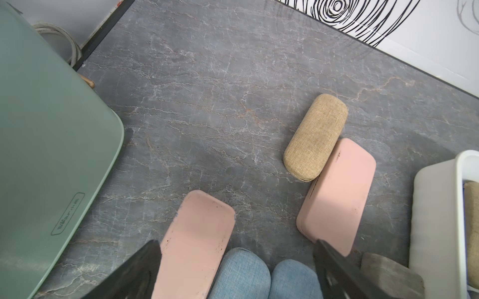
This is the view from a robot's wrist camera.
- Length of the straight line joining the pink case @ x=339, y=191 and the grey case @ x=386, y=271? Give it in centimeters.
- The 3D distance between the pink case @ x=339, y=191 and the grey case @ x=386, y=271 comes to 10.6cm.
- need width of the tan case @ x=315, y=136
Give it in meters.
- The breadth of the tan case @ x=315, y=136 is about 0.059m.
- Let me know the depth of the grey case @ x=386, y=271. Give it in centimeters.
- From where the picture was taken, the grey case @ x=386, y=271 is about 21.7cm away.
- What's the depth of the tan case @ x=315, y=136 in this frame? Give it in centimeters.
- Looking through the camera, the tan case @ x=315, y=136 is about 25.7cm away.
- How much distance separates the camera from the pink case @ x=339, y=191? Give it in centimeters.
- The distance from the camera to the pink case @ x=339, y=191 is 24.1cm.
